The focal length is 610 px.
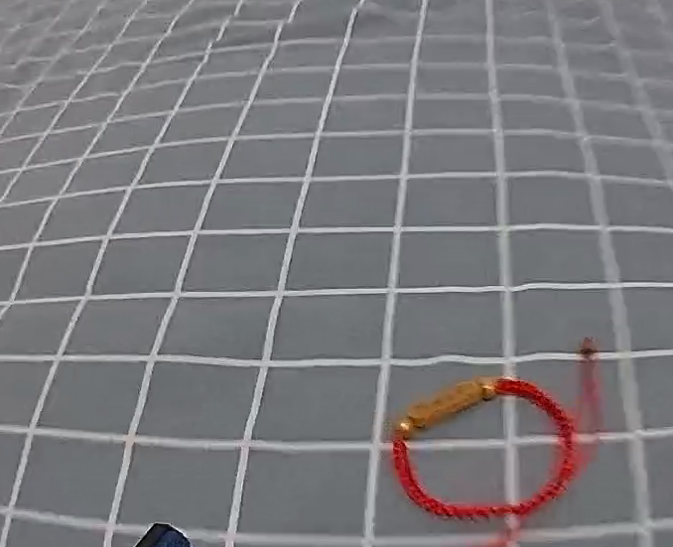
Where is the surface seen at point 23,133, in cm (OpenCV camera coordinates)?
(-22.6, -10.6, 39.1)

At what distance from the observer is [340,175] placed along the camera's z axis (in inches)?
12.42

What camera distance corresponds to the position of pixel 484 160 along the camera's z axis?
0.313 m

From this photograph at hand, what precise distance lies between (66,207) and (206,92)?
0.388ft

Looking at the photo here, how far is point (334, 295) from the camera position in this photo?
10.41 inches

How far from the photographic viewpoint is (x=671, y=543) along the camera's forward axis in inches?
6.91

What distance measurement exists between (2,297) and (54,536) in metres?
0.139

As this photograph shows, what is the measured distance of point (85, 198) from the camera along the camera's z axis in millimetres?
330

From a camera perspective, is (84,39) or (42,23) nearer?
(84,39)

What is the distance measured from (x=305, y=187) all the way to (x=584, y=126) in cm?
16.4

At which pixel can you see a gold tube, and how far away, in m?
[451,403], 0.220 m

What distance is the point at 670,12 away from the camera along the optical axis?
42.7 centimetres

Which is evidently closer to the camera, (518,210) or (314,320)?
(314,320)

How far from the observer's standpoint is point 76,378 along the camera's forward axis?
9.86 inches

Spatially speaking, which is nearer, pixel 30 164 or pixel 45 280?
pixel 45 280

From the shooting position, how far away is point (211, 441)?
0.739ft

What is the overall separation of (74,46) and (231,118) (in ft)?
0.720

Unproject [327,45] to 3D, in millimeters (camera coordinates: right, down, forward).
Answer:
(-11, -159, 406)
